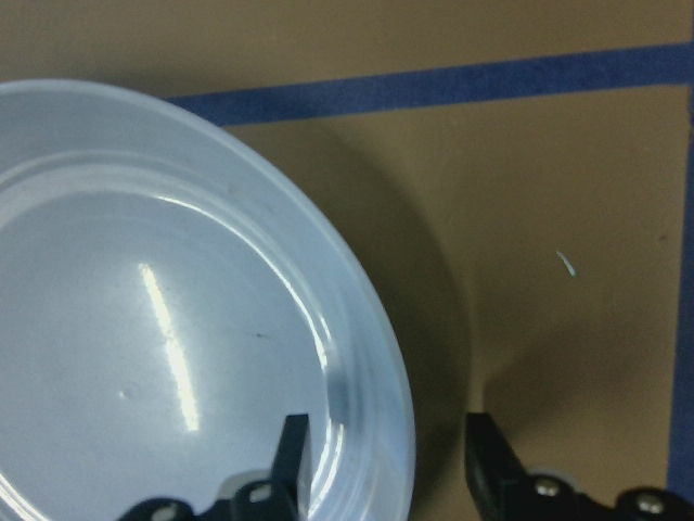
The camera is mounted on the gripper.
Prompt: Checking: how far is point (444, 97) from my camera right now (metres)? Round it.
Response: 0.14 m.

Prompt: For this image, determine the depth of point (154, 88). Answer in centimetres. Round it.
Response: 15 cm.

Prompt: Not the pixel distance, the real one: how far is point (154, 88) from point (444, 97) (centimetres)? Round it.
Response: It's about 9 cm.

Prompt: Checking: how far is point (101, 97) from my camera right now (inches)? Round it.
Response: Roughly 6 in.

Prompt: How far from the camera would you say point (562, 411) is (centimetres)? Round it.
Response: 15 cm or so.

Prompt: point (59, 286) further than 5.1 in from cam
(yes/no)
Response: Yes.

